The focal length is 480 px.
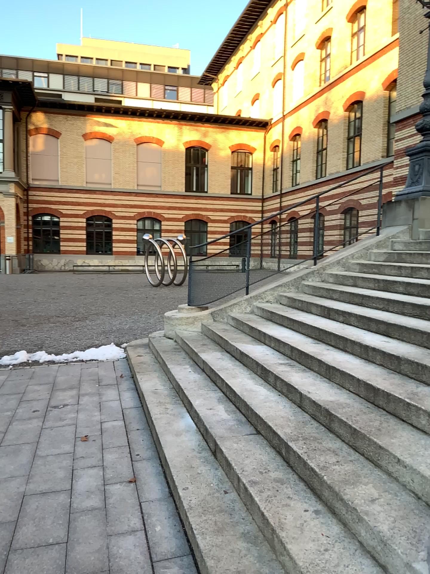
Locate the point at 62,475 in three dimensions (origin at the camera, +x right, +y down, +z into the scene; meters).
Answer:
(-1.08, 1.38, 3.38)

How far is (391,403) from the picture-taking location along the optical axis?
295cm

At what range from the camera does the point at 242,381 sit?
416 centimetres

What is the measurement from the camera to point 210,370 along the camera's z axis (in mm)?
4918

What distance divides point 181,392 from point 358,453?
87.8 inches

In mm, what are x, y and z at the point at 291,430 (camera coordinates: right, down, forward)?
(490, 952, 3027)

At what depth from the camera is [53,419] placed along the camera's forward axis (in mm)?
4441

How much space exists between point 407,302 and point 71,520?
329 centimetres

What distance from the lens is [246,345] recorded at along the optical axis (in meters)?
4.95

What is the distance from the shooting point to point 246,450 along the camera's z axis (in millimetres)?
3078

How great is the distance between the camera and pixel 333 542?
213 centimetres

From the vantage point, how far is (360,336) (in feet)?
13.2

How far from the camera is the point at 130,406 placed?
4711 mm

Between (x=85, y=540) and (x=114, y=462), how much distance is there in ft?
3.06

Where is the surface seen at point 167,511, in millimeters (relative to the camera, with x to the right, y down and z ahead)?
(-280, 1400, 2891)

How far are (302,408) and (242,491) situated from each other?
3.07ft

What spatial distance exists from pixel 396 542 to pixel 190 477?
1435 millimetres
